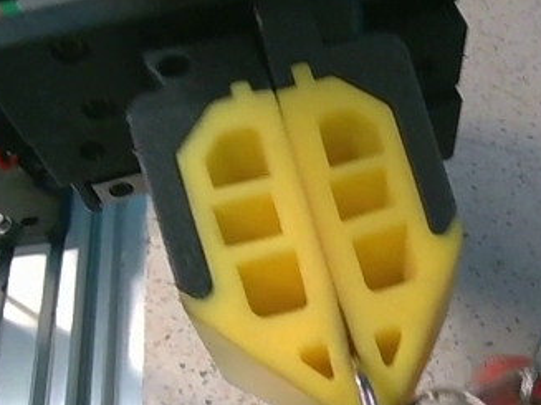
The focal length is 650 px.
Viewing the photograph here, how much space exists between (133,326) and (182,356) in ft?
0.121

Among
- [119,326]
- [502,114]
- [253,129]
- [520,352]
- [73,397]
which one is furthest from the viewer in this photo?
[502,114]

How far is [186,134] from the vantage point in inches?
4.74

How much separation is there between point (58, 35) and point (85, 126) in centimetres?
2.2

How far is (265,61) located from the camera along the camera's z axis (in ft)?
0.419

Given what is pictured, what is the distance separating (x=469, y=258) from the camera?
1.211 feet

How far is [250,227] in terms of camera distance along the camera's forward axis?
0.117m

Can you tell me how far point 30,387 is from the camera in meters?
0.355

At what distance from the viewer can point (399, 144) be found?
0.117 m

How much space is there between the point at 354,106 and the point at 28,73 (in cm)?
6.2

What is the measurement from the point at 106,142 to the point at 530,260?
0.941 feet

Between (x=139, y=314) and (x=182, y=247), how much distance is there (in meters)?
0.274

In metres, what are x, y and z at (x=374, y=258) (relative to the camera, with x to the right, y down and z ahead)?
(0.019, 0.010, 0.115)

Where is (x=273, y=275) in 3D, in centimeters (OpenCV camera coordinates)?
(0.1, 1.3, 11.3)

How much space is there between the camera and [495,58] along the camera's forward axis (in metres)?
0.477

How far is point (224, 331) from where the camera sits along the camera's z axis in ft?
0.357

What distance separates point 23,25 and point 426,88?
89mm

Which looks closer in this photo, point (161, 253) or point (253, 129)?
point (253, 129)

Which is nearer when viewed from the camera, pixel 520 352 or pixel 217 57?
pixel 217 57

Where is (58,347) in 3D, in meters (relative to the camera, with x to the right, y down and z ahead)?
(-0.114, 0.080, 0.368)

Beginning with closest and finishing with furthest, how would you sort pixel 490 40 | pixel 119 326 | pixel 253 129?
pixel 253 129 → pixel 119 326 → pixel 490 40

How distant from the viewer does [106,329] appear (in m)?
0.374

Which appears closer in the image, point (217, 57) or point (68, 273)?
point (217, 57)
